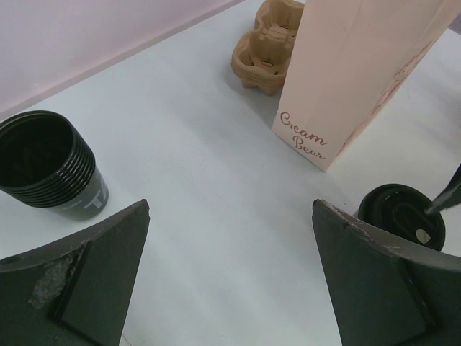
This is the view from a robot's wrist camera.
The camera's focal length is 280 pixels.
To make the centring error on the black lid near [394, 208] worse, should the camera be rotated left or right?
Left.

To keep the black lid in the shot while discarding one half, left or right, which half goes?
Left.

